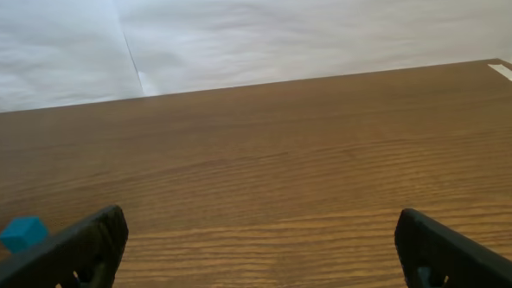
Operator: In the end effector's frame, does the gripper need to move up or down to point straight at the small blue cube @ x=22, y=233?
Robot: You'd move down.
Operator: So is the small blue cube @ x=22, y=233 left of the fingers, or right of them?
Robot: That's left.
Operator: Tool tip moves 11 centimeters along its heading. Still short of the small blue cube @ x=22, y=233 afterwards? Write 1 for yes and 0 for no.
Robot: 1
